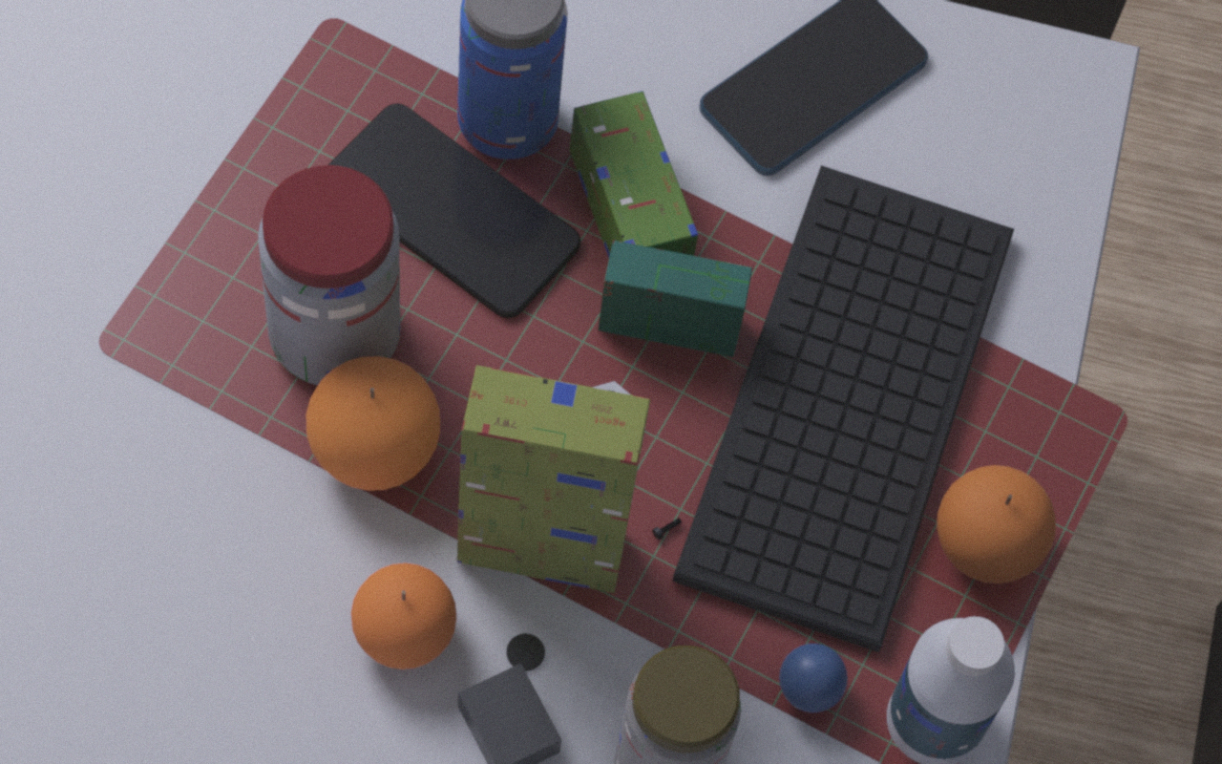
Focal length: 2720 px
**what is distance between the box at pixel (547, 477) and the phone at pixel (812, 83)
Round it. Use a full sentence.**
Measured point to point, the box at pixel (547, 477) and the phone at pixel (812, 83) are 0.4 m apart.

**How far does the coin at pixel (525, 651) lie from the point of view of this shot? Round it. Use a full sentence.**
The coin at pixel (525, 651) appears at a camera distance of 1.6 m.

**Which is more close to camera, the box at pixel (547, 477) or the phone at pixel (812, 83)? Use a full sentence.**
Out of the box at pixel (547, 477) and the phone at pixel (812, 83), closest to the camera is the box.

**Check whether the distance from the camera to point (602, 50) exceeds 0.91 m. Return a boolean.**
true

**If I'm looking through this camera, how far away is point (760, 395)? Round it. Use a full sentence.**
The image puts point (760, 395) at a depth of 1.7 m.

**what is distance of point (714, 346) to the camera
Round it. Use a full sentence.**
Looking through the camera, point (714, 346) is about 1.7 m away.

**So how far is point (289, 357) from the coin at pixel (525, 651)? Round it. Use a full sentence.**
As the crow flies, point (289, 357) to the coin at pixel (525, 651) is 0.2 m.

**What distance is point (289, 357) from the camera at? Round it. Use a full sentence.**
The image puts point (289, 357) at a depth of 1.6 m.

